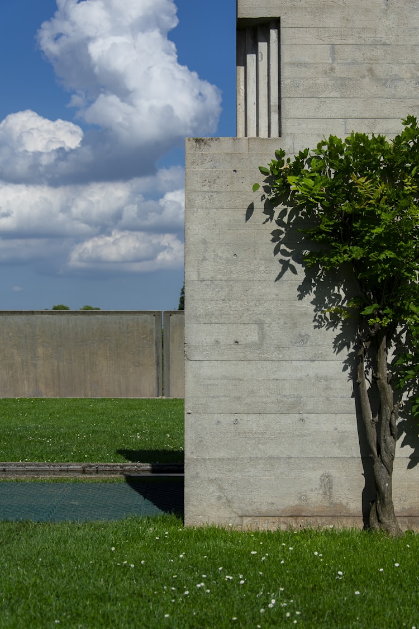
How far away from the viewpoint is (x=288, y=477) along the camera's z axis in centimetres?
565

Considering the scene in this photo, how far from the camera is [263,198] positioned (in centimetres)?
579

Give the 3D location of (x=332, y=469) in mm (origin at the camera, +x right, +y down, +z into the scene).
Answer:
(1094, 1380, 5664)

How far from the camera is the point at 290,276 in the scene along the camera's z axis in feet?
18.9

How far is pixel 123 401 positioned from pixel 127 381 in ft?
3.02

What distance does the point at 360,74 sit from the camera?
5902 mm

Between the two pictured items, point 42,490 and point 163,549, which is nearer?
point 163,549

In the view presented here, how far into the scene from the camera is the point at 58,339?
17.1 m

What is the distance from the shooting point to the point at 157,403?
51.5 ft

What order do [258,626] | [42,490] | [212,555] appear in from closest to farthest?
[258,626] < [212,555] < [42,490]

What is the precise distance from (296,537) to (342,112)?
380cm

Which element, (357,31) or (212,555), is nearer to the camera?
(212,555)

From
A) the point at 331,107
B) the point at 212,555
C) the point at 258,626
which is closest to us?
the point at 258,626

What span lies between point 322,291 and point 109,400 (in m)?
11.5

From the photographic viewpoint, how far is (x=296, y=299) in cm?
575

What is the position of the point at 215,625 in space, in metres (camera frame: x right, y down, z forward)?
(0.03, 1.84, 3.77)

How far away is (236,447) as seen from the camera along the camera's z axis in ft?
18.6

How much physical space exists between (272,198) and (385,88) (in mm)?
1499

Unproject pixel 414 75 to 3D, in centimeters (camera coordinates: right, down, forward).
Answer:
(190, -222, 591)

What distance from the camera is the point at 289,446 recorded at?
223 inches

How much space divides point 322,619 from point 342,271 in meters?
2.99

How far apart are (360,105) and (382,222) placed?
48.9 inches
